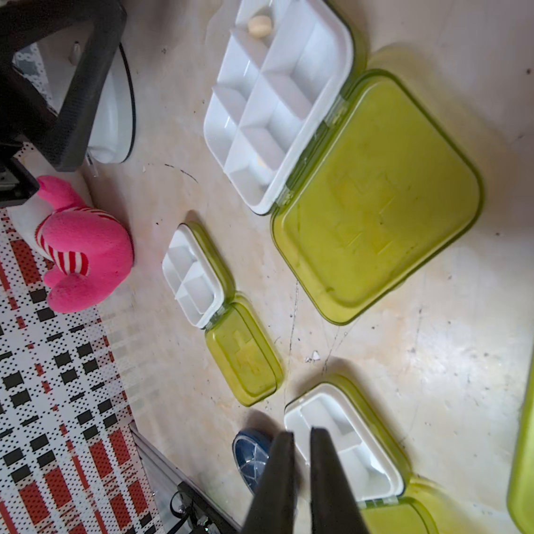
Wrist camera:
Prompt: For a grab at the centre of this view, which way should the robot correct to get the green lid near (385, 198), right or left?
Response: right

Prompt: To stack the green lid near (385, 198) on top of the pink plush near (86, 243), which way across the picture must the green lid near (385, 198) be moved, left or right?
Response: left

